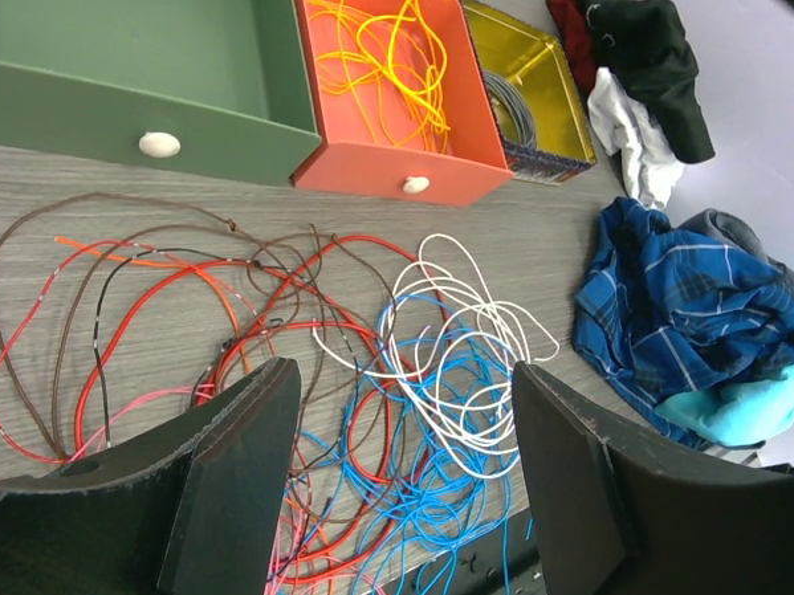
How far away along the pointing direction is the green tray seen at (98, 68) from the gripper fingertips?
roughly 0.244 m
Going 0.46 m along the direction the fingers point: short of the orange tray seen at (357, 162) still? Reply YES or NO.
NO
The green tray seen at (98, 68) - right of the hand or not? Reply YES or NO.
NO
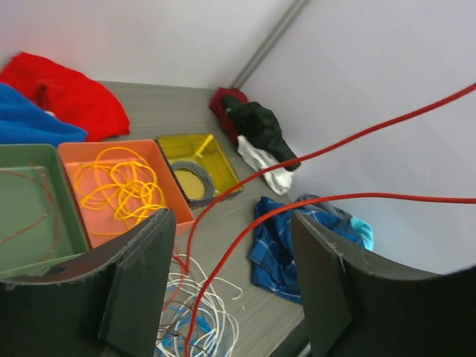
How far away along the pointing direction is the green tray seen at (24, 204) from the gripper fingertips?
roughly 0.177 m
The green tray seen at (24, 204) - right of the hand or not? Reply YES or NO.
NO
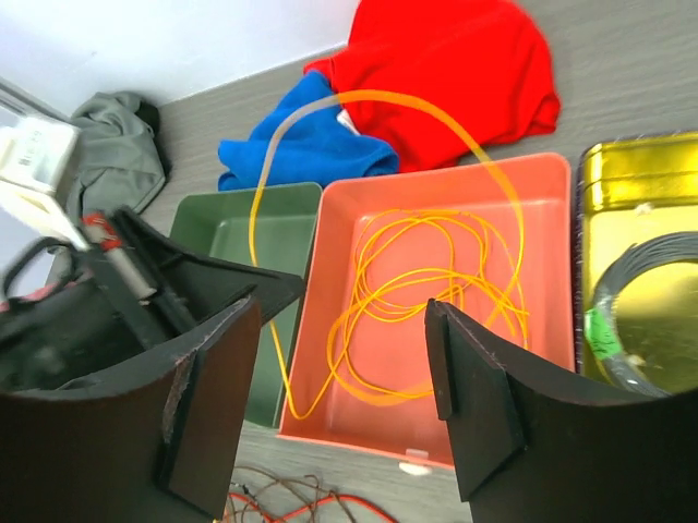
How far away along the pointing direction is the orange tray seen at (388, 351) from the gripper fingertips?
roughly 0.081 m
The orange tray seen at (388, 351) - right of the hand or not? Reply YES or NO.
YES
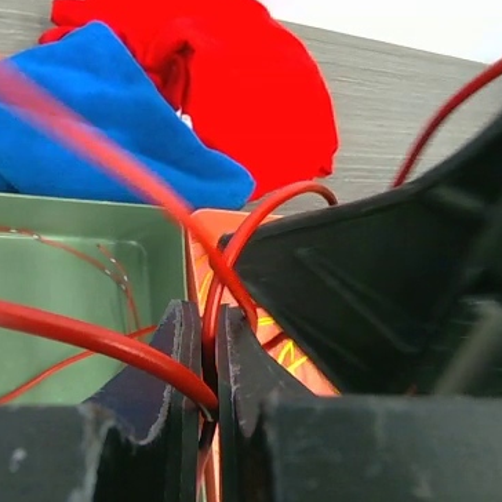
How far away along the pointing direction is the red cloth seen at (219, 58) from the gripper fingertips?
roughly 0.268 m
